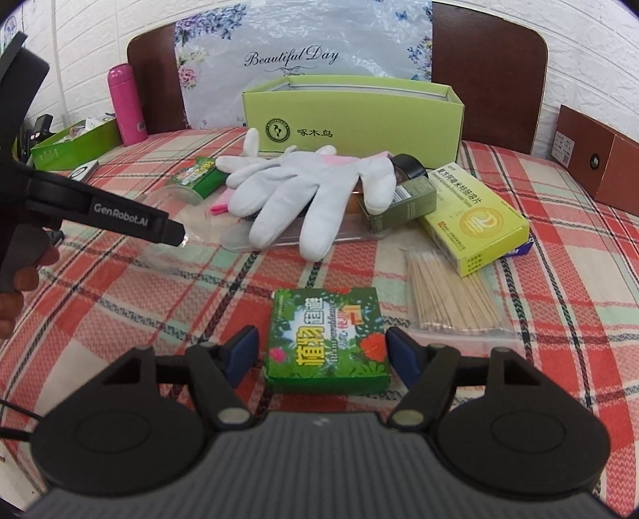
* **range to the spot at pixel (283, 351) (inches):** 5
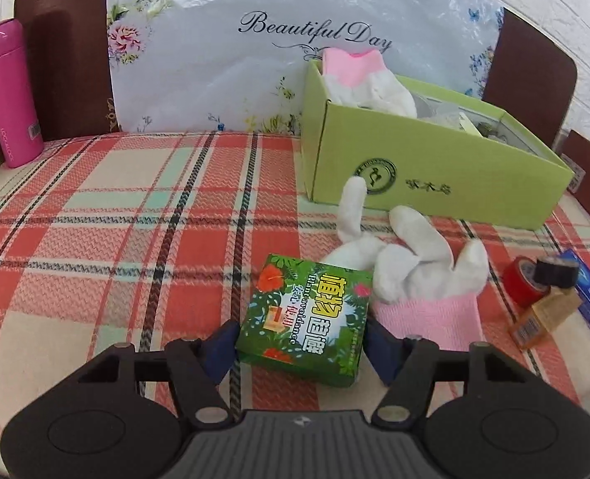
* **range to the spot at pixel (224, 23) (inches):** 11
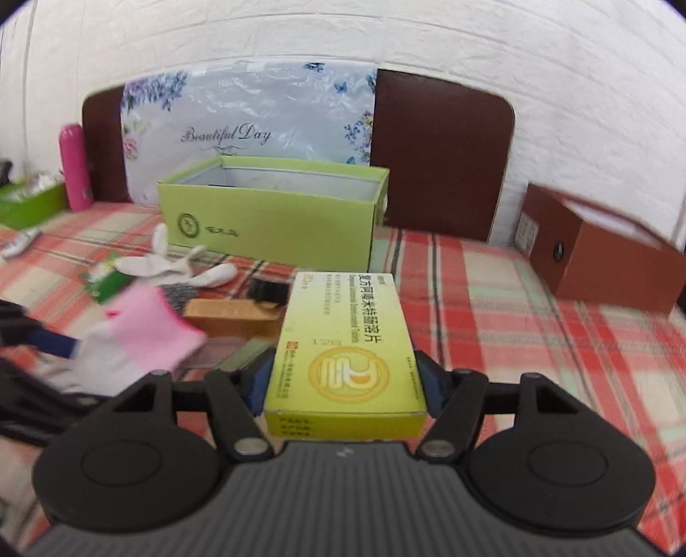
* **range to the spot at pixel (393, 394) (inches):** 4
